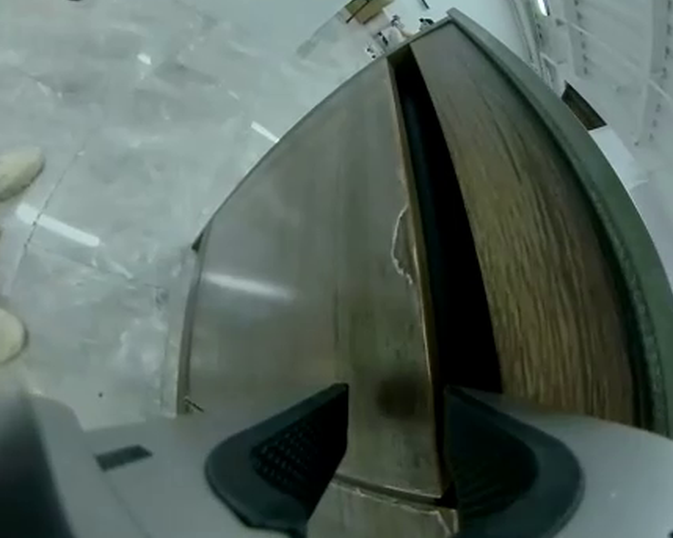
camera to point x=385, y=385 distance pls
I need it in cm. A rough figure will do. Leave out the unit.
11
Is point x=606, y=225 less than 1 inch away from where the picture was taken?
Nope.
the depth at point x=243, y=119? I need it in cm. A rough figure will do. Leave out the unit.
89
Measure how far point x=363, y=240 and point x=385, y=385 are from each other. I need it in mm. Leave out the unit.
83
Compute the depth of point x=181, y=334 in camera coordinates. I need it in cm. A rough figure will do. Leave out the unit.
58
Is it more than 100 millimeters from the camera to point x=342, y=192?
Yep.
